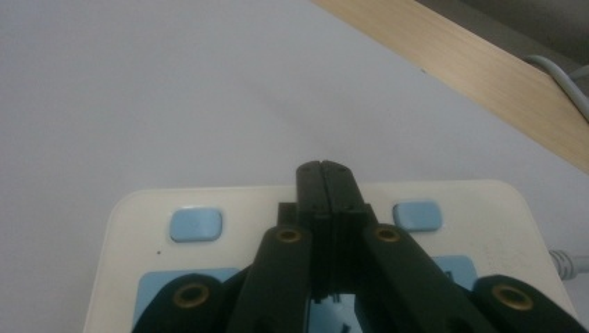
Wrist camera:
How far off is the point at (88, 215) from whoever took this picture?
0.138 meters.
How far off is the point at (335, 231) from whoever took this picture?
0.077 meters.
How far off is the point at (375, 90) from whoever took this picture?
0.188 meters.
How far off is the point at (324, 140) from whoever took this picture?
0.168 meters.
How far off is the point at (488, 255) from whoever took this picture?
0.113 meters.
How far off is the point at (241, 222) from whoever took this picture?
0.112 meters.
